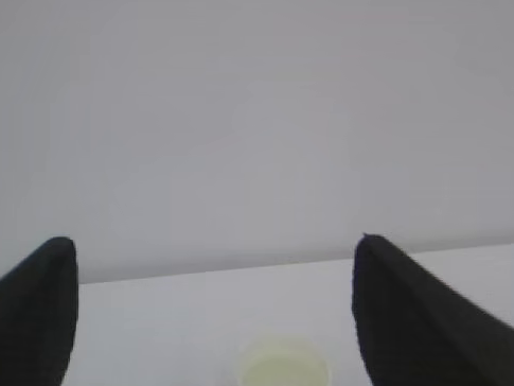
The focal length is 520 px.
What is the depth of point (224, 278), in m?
0.644
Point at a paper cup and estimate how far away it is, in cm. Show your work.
Position in the image: (282, 371)
Endpoints: (236, 372), (330, 372)
Span in pixels = 330 − 236 = 94 px
Actual span ≈ 7.5 cm
Distance = focal length × actual span ÷ span in pixels = 520 × 7.5 ÷ 94 = 41.5 cm
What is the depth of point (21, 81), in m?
0.559
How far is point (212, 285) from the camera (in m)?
0.632
